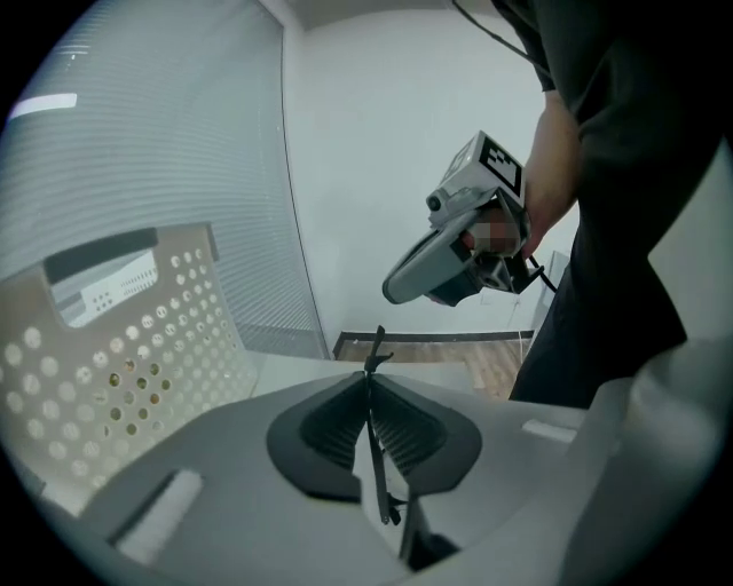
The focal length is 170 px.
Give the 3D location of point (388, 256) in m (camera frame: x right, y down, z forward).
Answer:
(0.139, -0.217, 1.072)

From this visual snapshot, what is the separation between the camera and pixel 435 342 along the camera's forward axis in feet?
4.41

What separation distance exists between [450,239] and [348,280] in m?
1.05

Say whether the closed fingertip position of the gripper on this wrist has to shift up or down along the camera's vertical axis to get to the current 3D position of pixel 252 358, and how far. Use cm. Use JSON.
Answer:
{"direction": "down", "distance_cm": 6.5}

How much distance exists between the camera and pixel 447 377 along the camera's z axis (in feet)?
0.64

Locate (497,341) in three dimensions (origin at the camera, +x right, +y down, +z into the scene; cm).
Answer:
(110.1, 42.7, 122.2)

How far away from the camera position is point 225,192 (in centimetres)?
43.3

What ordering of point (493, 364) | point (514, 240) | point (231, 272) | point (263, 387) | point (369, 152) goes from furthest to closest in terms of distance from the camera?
point (493, 364) > point (369, 152) > point (231, 272) > point (263, 387) > point (514, 240)

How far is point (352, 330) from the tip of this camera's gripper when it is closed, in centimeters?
129.0

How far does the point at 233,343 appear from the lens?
17.3 cm

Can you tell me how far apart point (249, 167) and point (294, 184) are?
374 mm

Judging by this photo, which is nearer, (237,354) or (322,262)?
(237,354)

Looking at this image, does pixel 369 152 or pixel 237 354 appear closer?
pixel 237 354

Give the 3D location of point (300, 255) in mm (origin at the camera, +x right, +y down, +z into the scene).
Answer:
(-369, -198, 920)

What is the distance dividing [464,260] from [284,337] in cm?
82.8

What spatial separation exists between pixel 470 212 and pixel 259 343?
75.3cm

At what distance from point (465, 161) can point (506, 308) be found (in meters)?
1.43

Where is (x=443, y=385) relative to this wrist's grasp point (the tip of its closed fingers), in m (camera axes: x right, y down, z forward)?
(0.086, 0.062, 0.076)

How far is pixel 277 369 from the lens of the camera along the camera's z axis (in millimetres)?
237

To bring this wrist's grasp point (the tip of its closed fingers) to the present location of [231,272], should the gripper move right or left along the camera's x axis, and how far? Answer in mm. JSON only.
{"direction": "left", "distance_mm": 462}

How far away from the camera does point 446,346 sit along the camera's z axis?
129.9 cm

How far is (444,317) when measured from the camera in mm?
1226

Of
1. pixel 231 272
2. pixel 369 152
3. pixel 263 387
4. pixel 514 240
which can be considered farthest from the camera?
pixel 369 152

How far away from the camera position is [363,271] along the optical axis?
1122mm

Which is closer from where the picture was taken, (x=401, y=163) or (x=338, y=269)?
(x=401, y=163)

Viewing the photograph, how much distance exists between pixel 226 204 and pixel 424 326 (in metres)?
1.36

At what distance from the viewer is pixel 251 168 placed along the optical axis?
52.3 cm
